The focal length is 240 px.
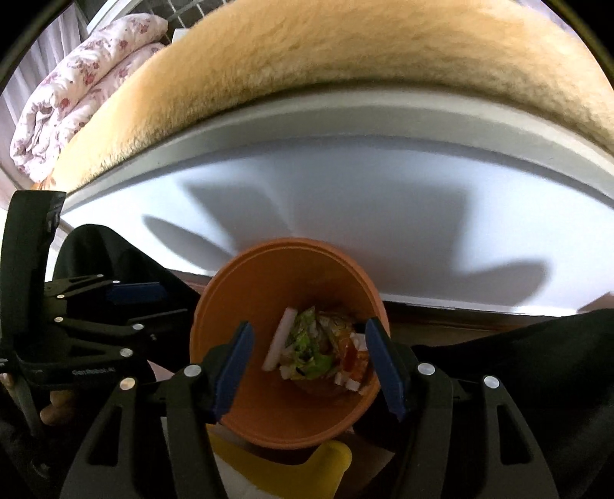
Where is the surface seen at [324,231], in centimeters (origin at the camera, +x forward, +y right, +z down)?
(25.1, 1.6, -3.7)

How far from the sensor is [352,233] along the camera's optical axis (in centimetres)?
24.4

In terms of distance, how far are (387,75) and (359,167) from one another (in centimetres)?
8.3

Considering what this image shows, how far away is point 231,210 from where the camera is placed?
0.250 m

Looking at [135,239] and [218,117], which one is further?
[135,239]

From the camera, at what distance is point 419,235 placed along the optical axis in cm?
21.3

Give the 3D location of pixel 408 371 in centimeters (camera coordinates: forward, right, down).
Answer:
(7.7, 3.8, 4.0)

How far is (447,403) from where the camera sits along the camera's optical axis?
0.056 metres

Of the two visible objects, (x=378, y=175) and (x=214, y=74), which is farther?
(x=378, y=175)

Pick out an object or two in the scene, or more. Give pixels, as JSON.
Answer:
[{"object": "trash", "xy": [319, 353]}]

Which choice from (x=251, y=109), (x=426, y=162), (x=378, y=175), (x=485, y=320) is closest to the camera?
(x=251, y=109)

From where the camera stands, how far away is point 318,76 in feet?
0.258

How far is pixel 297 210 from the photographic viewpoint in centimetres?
22.5

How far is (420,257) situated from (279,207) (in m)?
0.169

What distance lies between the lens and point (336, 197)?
0.630ft

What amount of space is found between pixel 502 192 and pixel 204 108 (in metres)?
0.204

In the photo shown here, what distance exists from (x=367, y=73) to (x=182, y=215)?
0.946ft

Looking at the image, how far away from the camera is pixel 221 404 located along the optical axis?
69 millimetres
